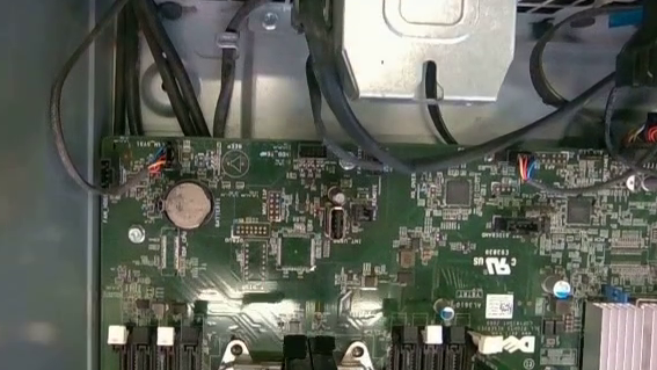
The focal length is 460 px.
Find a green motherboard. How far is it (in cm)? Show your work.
Location: (254, 241)
Endpoints: (100, 280), (644, 302)
Apparent size = √((644 − 100)² + (302 − 280)²) = 544 px
Real size ≈ 25.0 cm
Depth = focal length × real size ÷ apparent size = 460 × 25.0 ÷ 544 = 21.1 cm
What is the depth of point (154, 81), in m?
0.218
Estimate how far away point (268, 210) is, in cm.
20.8
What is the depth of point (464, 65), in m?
0.126
